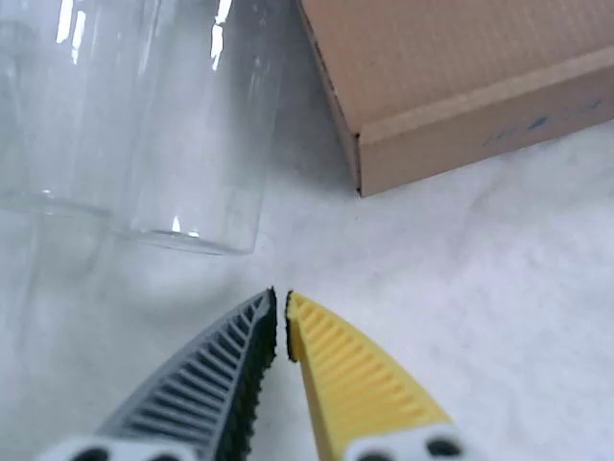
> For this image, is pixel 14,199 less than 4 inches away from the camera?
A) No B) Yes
A)
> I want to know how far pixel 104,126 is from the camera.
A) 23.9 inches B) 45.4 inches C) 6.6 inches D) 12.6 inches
C)
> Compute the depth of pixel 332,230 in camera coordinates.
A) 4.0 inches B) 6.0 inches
B)
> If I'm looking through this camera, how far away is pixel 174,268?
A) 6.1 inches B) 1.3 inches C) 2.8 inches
A)
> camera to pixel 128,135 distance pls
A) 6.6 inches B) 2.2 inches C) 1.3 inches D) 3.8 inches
A)
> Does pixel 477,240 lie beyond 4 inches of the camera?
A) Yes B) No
A)
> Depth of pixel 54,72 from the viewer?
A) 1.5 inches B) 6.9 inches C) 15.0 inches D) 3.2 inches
B)
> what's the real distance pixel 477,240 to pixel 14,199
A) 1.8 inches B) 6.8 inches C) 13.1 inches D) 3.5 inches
B)
